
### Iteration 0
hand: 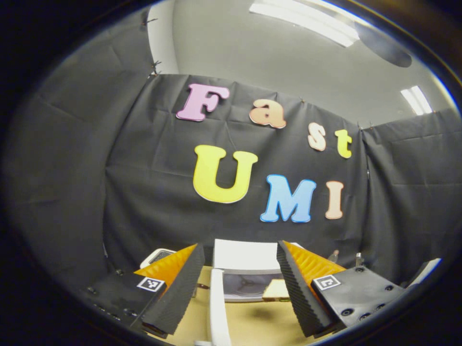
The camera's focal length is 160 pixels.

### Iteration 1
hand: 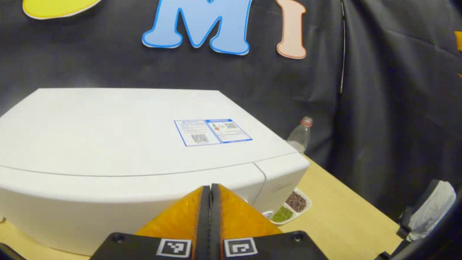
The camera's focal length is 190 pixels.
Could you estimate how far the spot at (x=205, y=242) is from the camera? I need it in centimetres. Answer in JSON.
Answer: {"estimate_cm": 7.5}
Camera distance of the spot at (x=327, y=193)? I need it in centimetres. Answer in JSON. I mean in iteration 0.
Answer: {"estimate_cm": 92.3}
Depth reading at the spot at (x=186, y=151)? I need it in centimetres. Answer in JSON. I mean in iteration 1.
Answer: {"estimate_cm": 19.0}
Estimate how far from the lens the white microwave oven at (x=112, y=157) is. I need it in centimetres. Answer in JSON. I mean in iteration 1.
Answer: {"estimate_cm": 15.0}
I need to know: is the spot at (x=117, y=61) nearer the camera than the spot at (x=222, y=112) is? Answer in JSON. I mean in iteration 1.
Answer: {"estimate": false}
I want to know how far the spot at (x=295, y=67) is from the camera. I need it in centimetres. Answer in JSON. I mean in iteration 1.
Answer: {"estimate_cm": 70.6}
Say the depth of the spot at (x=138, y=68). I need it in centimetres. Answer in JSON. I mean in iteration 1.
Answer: {"estimate_cm": 43.1}
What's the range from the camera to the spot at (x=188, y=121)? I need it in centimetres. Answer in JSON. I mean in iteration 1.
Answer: {"estimate_cm": 25.1}
